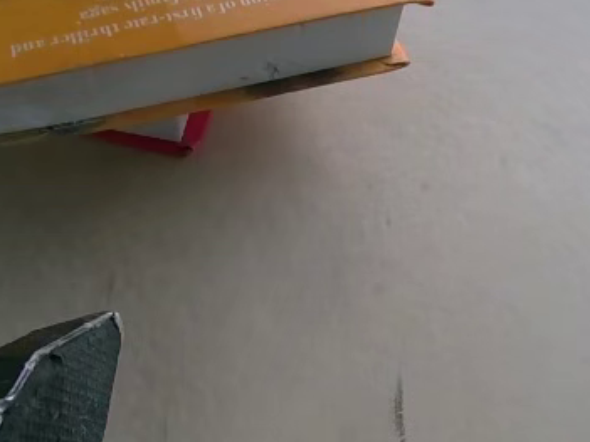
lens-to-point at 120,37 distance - 16.0 centimeters
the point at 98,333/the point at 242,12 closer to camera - the point at 98,333
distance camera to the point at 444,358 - 18.0 centimeters
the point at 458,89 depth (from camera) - 24.2 centimeters
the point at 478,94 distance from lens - 24.3 centimeters
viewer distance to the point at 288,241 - 19.7 centimeters
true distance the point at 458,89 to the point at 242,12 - 10.4 centimeters
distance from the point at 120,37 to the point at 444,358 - 11.8 centimeters
